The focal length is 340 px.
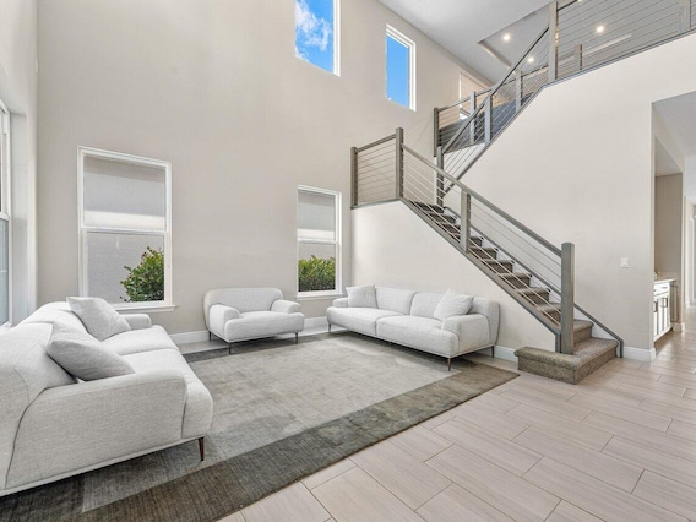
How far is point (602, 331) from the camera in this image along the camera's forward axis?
417 cm

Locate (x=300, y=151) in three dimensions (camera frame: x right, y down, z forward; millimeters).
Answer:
(-792, -1865, 5807)

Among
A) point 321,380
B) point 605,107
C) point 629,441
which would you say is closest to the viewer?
point 629,441

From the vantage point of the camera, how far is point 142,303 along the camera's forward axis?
14.9 feet

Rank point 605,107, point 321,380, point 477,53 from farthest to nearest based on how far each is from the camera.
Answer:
point 477,53 > point 605,107 > point 321,380

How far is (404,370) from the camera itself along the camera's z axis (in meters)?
3.57

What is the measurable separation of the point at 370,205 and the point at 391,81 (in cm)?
322

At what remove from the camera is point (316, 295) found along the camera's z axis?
6.04m

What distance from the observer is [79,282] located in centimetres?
411

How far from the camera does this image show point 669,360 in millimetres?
3790

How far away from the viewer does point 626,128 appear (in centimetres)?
393

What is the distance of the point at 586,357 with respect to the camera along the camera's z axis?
335 cm

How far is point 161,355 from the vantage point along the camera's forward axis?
2631 mm

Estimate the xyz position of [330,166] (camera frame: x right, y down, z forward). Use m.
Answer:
(-0.31, -1.73, 6.19)

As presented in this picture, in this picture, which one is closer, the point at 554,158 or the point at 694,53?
the point at 694,53

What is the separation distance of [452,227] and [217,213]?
368 centimetres

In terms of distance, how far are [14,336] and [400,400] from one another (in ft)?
8.30

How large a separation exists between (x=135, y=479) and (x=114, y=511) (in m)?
0.24

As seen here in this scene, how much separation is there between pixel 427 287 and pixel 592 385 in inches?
92.7

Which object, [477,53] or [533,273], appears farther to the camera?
[477,53]

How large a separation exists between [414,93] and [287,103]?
343 cm

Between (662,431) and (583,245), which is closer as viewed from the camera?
(662,431)

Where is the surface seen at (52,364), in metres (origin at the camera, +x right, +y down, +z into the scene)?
(-1.51, 0.53, 1.80)
